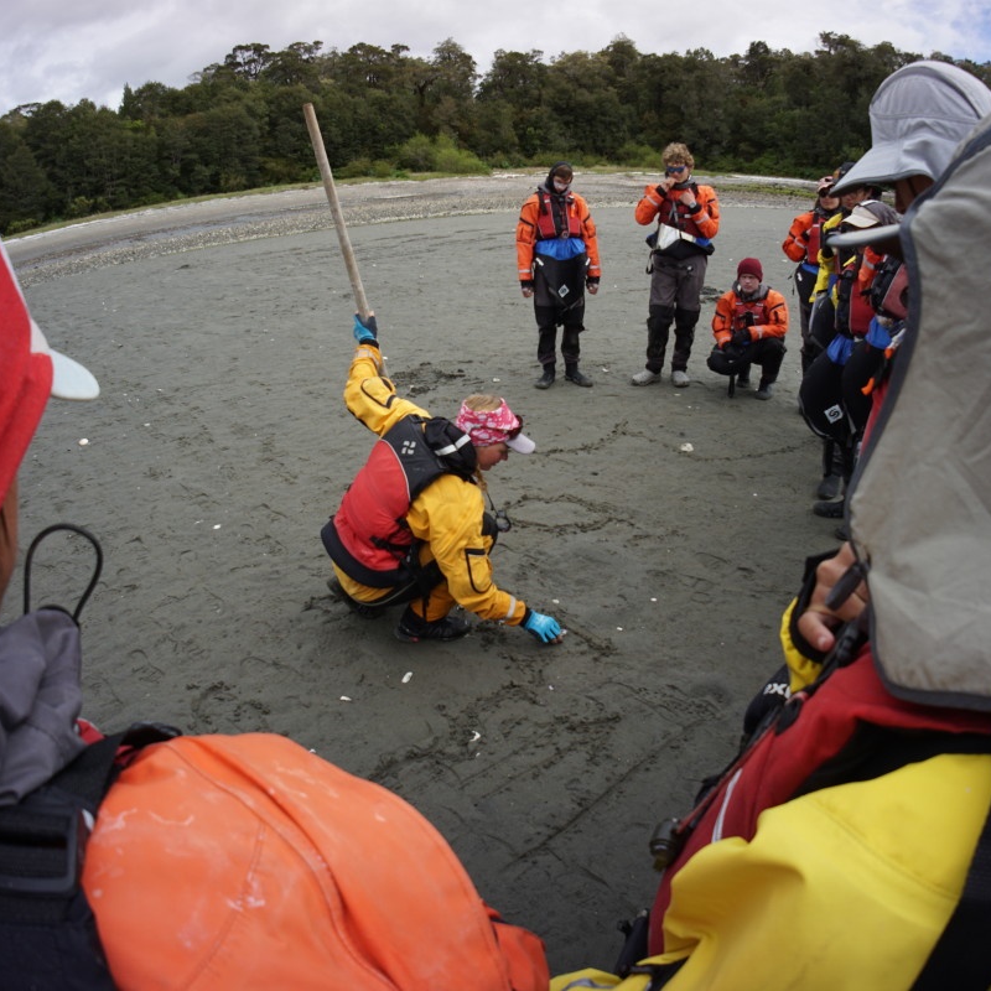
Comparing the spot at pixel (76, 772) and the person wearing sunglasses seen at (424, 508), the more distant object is the person wearing sunglasses seen at (424, 508).
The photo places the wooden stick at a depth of 466cm.
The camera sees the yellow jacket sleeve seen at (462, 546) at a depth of 407cm.
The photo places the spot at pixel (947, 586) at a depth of 162cm.
